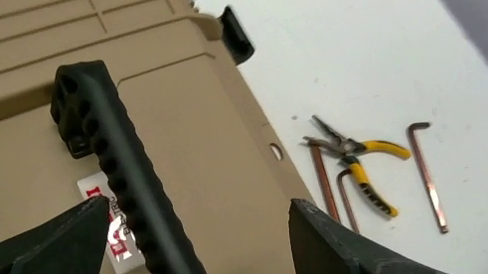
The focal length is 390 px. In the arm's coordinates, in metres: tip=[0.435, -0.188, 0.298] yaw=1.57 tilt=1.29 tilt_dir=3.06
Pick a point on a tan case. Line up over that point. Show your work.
Tan case: at (1, 9)
Going straight down, the gripper lands at: (186, 219)
Error right in the picture ≈ -0.108 m
Error up in the picture ≈ 0.131 m
Picture right, in the arm's axes = (cos(yaw), sin(yaw)) = (cos(1.57), sin(1.57)) = (0.001, 1.000)
Picture up, in the arm's axes = (-sin(yaw), cos(yaw)) = (-1.000, 0.001)
Move = error right · picture right + error up · picture up = -0.108 · (0.001, 1.000) + 0.131 · (-1.000, 0.001) = (-0.131, -0.108) m
Target = tip + move = (0.435, -0.188) + (-0.131, -0.108) = (0.304, -0.296) m
Length of the move = √((-0.131)² + (-0.108)²) = 0.170 m
Lined up before the move (within 0.02 m)? 0.170 ≥ 0.02, so no
